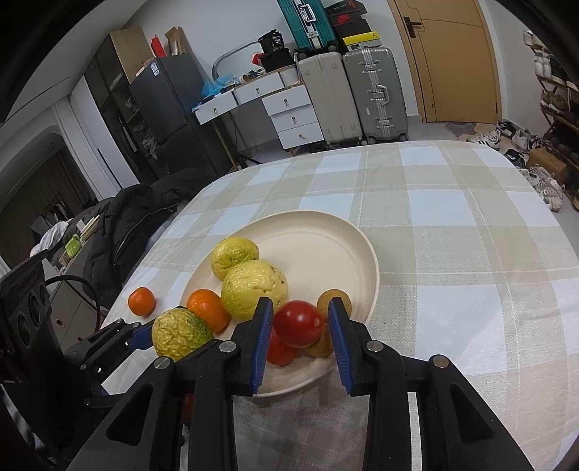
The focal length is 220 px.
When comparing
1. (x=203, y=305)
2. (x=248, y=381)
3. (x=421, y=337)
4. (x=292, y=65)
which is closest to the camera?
(x=248, y=381)

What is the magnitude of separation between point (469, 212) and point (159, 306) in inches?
17.05

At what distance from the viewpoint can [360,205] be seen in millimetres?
282

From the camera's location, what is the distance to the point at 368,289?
17.2 cm

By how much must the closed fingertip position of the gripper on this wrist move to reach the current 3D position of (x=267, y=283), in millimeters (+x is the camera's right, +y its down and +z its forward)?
(-26, -11, 40)

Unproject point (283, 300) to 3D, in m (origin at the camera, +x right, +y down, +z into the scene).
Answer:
(-0.014, 0.040, 0.175)

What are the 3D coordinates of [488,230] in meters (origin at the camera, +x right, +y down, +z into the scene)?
(0.212, -0.022, 0.182)

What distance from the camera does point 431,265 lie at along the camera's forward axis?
182 millimetres

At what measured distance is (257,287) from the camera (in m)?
0.17

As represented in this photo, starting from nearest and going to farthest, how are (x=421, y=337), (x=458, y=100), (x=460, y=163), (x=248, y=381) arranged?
(x=248, y=381), (x=421, y=337), (x=460, y=163), (x=458, y=100)

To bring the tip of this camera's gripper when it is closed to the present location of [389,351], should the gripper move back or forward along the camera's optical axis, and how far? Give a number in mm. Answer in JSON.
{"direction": "back", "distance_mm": 55}

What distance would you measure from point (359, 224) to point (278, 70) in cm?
193.6

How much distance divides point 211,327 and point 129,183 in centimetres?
400.7

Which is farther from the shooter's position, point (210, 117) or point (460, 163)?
point (210, 117)

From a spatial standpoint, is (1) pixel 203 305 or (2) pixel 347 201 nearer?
(1) pixel 203 305

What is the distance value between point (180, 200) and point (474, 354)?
97.6cm

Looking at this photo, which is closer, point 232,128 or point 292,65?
point 292,65

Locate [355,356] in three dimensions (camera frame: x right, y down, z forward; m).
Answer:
(0.021, 0.040, 0.076)

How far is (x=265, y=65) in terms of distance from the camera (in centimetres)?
147.6

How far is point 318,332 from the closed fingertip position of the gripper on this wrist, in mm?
18

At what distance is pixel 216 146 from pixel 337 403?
8.785 feet

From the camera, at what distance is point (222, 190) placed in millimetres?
482

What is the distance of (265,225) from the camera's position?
0.898 feet

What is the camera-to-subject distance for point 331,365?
135mm

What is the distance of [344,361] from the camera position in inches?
3.04

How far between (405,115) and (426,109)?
38.69 inches

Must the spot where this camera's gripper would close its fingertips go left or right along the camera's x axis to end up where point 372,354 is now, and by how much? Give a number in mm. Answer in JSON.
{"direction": "right", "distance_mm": 26}
